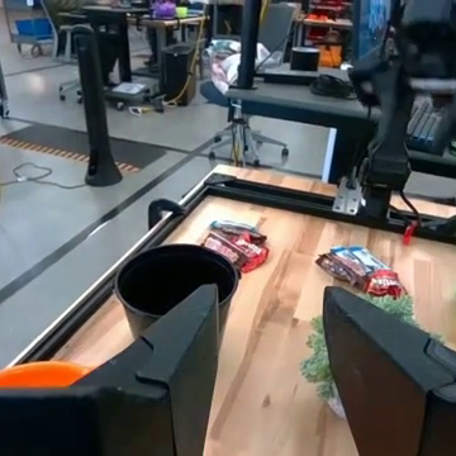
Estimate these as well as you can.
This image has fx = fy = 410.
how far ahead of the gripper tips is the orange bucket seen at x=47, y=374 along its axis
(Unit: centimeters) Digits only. 19
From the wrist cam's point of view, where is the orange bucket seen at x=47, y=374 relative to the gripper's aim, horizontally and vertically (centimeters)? left by 17 and down by 18
